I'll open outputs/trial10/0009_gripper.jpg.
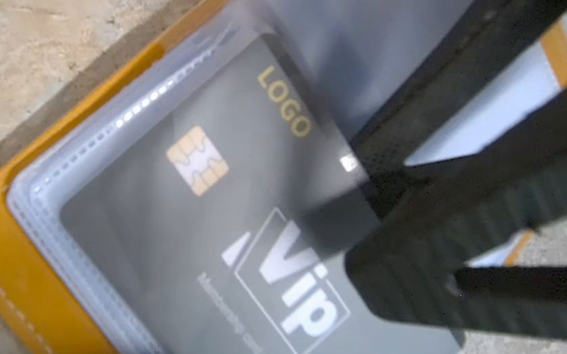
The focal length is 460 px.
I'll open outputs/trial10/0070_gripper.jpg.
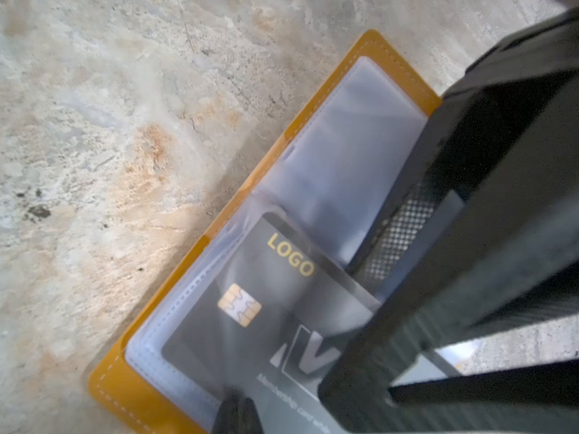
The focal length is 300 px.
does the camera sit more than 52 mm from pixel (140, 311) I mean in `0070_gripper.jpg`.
Yes

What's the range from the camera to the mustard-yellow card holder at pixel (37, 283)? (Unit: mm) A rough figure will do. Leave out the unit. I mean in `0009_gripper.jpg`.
82

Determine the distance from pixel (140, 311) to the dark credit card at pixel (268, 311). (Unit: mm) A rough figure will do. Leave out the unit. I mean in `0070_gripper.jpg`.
42

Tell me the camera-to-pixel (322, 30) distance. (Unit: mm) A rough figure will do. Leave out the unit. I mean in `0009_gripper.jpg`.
119

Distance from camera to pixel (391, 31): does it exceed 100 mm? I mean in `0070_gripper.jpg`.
Yes

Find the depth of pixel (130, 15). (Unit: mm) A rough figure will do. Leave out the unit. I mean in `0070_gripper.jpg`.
117

